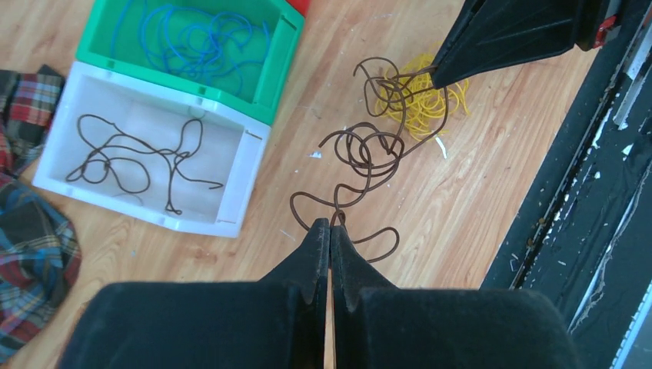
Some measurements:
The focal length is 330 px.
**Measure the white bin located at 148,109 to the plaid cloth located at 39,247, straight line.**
185 mm

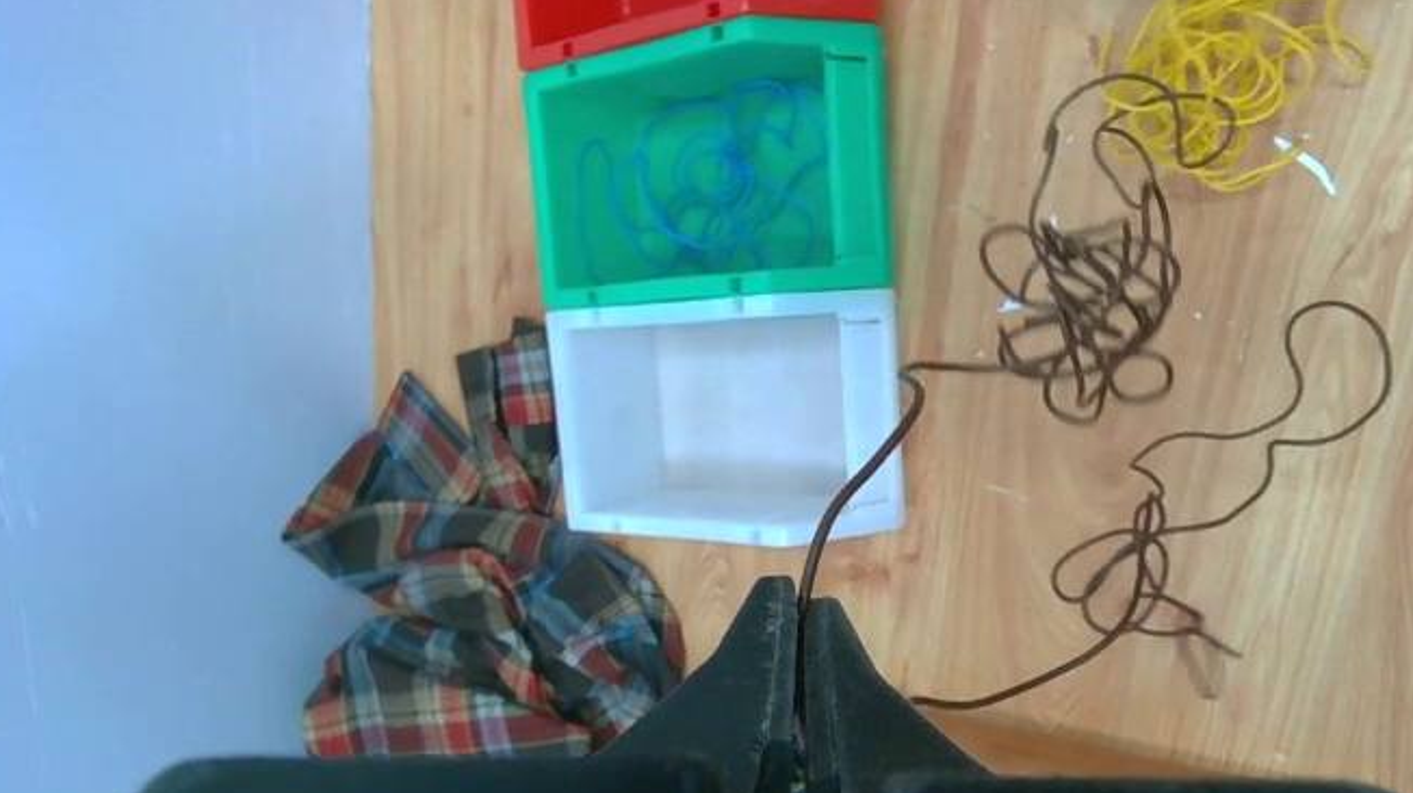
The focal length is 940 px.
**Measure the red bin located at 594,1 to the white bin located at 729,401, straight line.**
231 mm

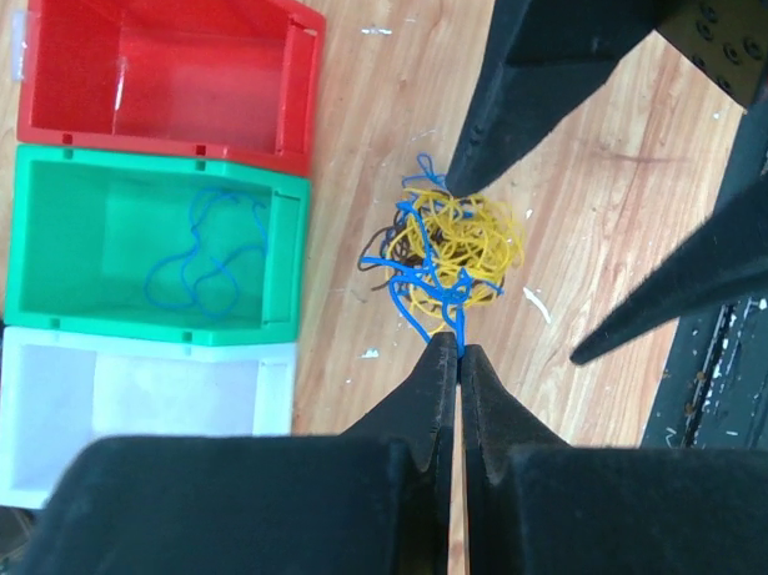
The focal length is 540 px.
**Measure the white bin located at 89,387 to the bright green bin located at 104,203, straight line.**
146 mm

